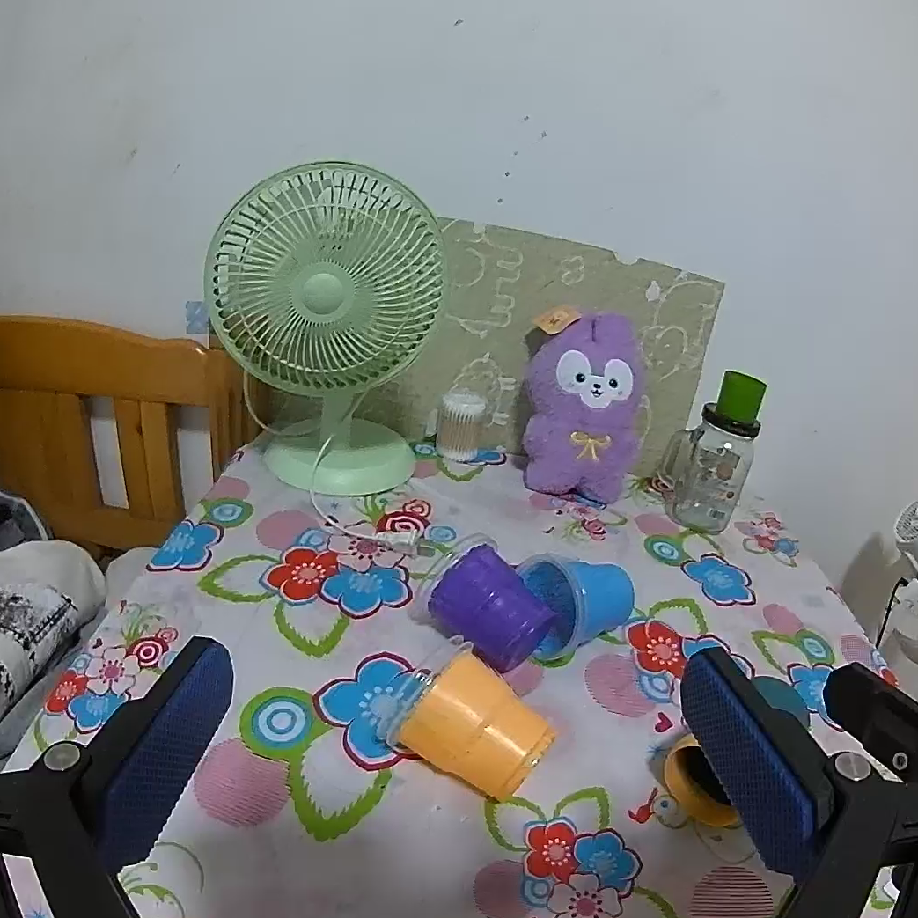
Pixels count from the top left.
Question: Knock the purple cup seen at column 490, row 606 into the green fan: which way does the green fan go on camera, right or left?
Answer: left

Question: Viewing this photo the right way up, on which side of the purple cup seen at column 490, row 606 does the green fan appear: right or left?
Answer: left

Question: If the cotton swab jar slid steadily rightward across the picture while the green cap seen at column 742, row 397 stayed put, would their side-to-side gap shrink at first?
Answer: yes

